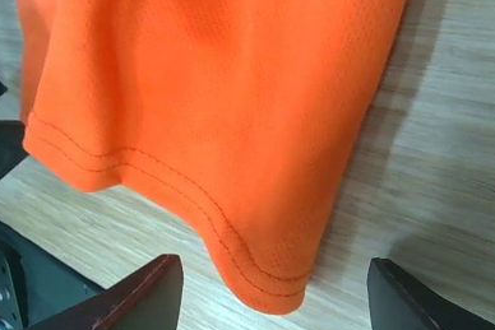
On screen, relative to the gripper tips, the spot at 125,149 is higher.
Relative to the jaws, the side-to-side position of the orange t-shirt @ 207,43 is 2cm left.
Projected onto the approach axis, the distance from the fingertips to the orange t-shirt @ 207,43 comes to 5cm.
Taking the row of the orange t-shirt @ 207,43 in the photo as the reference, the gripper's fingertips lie below it.
